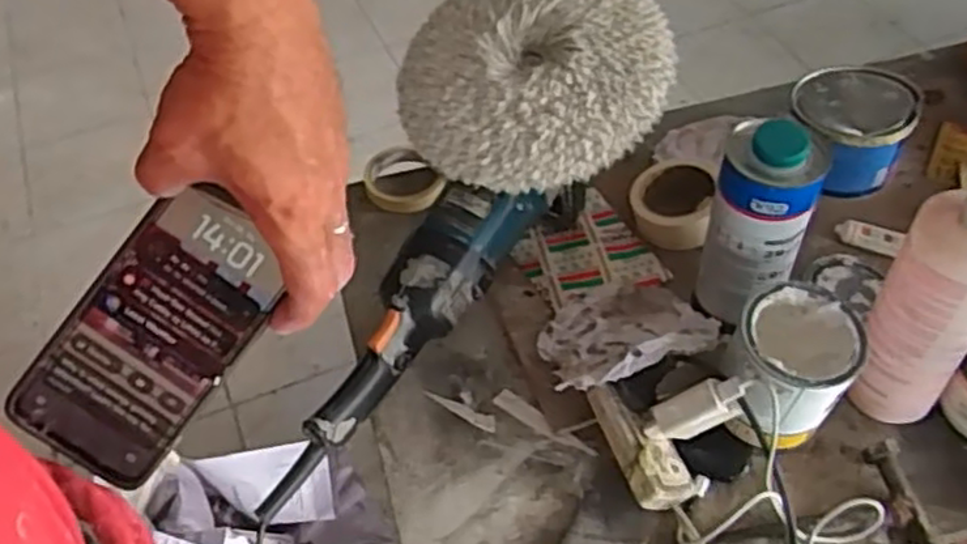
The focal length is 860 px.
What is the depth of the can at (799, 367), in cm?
74.1
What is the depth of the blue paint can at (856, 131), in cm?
97.6
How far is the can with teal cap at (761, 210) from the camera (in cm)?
77.2
